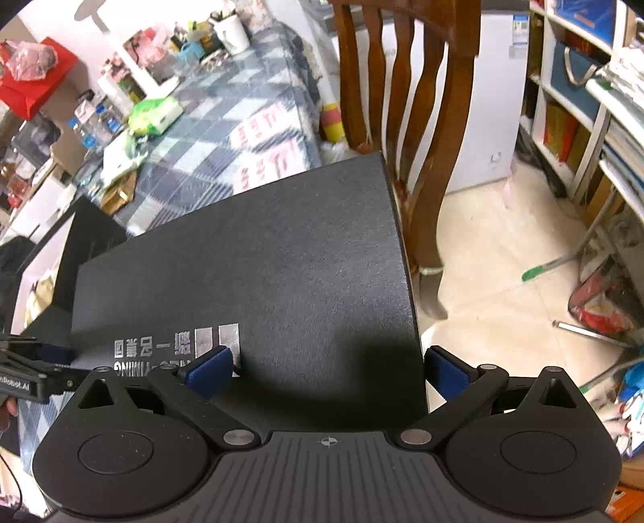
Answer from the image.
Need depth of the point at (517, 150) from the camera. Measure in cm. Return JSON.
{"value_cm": 115}
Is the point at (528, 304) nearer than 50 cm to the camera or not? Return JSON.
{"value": false}
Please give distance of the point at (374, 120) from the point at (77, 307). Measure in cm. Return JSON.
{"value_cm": 60}
